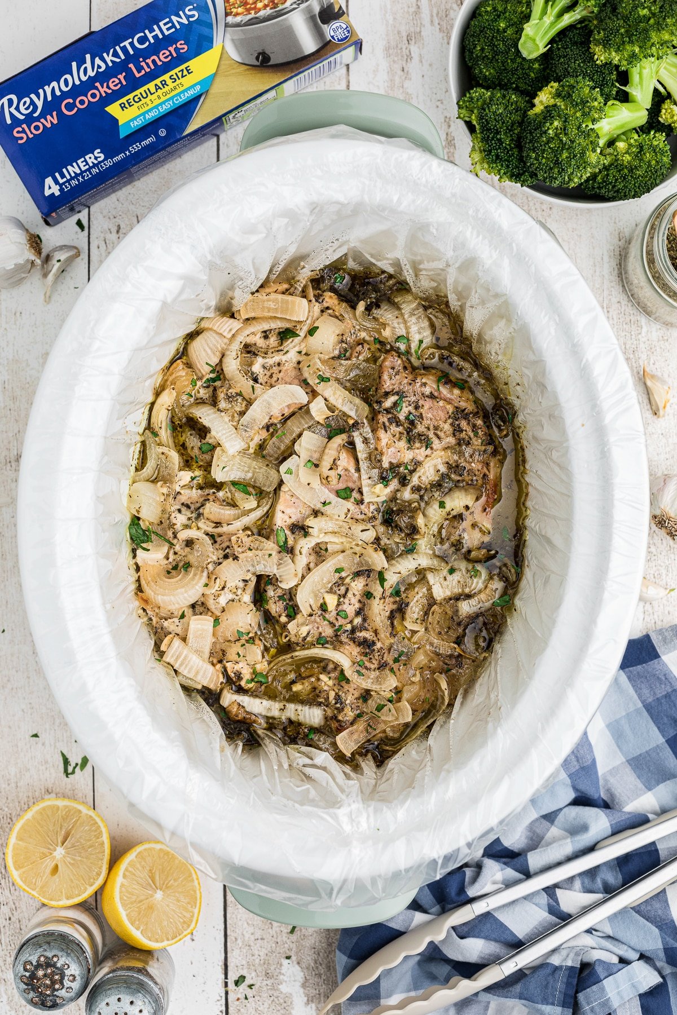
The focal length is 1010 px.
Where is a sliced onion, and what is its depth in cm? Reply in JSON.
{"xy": [276, 709], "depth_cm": 53.7}
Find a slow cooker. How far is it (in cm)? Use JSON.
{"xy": [572, 520], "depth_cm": 47.0}
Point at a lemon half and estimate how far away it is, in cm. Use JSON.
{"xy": [152, 897], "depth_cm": 56.3}
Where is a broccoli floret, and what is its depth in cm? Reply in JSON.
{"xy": [572, 131], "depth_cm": 49.6}
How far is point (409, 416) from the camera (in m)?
0.53
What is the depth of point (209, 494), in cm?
53.6
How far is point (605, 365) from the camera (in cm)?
45.9
